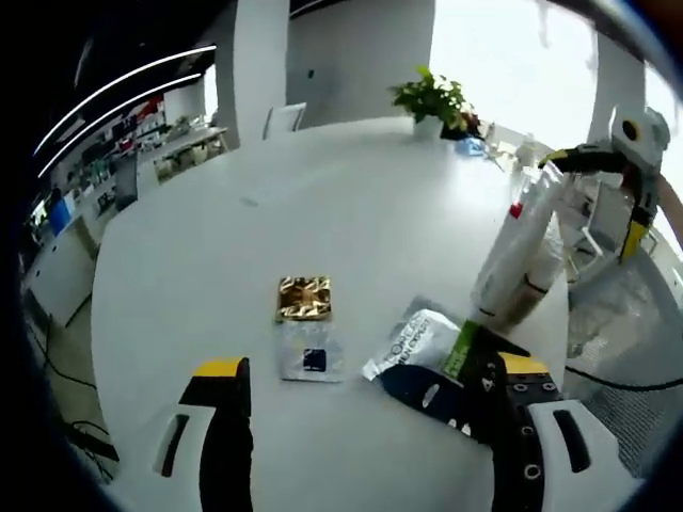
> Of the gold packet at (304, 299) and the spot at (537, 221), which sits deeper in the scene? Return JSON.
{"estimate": "gold packet at (304, 299)"}
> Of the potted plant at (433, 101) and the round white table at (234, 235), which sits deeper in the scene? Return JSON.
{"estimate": "potted plant"}
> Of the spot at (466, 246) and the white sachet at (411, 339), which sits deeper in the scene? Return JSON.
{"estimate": "spot at (466, 246)"}
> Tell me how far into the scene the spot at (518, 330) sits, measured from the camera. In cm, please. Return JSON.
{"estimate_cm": 21.9}
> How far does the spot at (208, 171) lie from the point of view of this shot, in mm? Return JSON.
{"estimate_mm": 585}
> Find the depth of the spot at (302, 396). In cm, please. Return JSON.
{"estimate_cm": 16.8}
